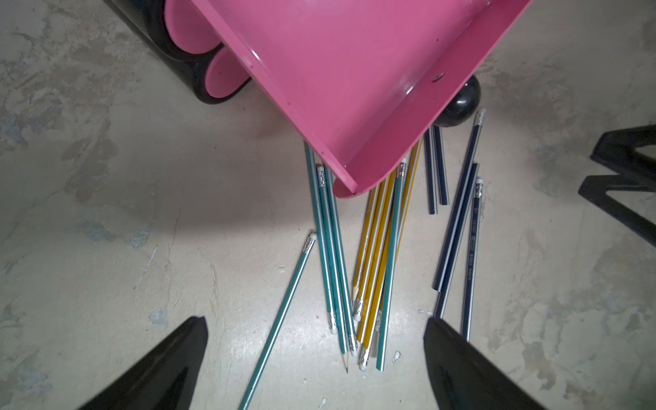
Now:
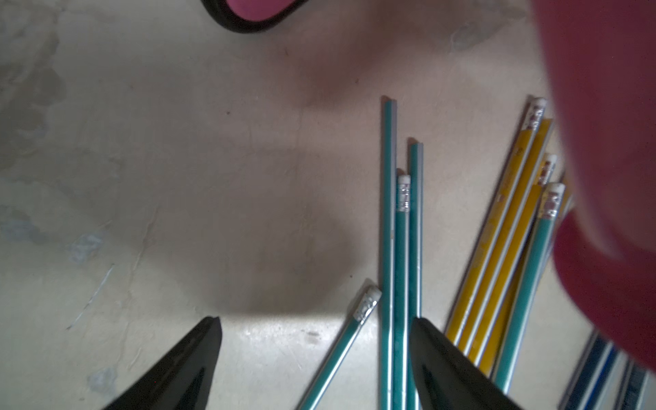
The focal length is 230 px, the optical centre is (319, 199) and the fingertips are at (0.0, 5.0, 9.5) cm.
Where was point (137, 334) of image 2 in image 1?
[176, 285]
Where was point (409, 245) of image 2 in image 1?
[328, 205]
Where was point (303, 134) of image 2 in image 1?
[259, 152]
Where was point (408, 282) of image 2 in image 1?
[330, 226]
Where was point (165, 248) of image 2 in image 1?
[187, 230]
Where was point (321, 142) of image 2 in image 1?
[271, 155]
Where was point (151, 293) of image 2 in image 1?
[182, 258]
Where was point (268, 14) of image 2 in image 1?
[230, 92]
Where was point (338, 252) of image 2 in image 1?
[289, 217]
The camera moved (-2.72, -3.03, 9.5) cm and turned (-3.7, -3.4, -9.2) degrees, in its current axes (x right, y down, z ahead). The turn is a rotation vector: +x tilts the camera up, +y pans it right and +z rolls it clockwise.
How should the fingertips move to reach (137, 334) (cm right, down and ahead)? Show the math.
Same point in image 1: (176, 285)
Lens distortion: small
Without the rotation = (176, 285) rotated by (3.7, 3.4, 9.2) degrees = (187, 244)
Shift in y = 244 - 334 = -90 px
Pixels from centre = 244 - 199 = 45 px
Depth = (focal length * move down - pixels from centre * move ahead) / shift = (230 * (-3.03) - 45 * 9.5) / (-90) = (-696.9 - 427.5) / (-90) = -1124.4 / (-90) = 12.5 cm
Right of the camera ~ -9.9 cm
Down from the camera ~ 6.9 cm
From the fingertips = (right, down, depth) - fingertips = (-9.9, 6.9, 12.5) - (0.0, 5.0, 9.5) = (-9.9, 1.9, 3.0) cm
Between the fingers? no
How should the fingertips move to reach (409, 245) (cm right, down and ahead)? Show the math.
Same point in image 1: (328, 205)
Lens distortion: small
Without the rotation = (328, 205) rotated by (3.7, 3.4, 9.2) degrees = (342, 193)
Shift in x = 342 - 409 = -67 px
Pixels from centre = 342 - 319 = 23 px
Depth = (focal length * move right - pixels from centre * move ahead) / shift = (230 * (-2.72) - 23 * 9.5) / (-67) = (-625.6 - 218.5) / (-67) = -844.1 / (-67) = 12.6 cm
Right of the camera = (x - centre x) * depth / focal length = (409 - 319) * 12.6 / 230 = 4.9 cm
Down from the camera = (y - centre y) * depth / focal length = (245 - 199) * 12.6 / 230 = 2.5 cm
From the fingertips = (right, down, depth) - fingertips = (4.9, 2.5, 12.6) - (0.0, 5.0, 9.5) = (4.9, -2.5, 3.1) cm
Between the fingers? no
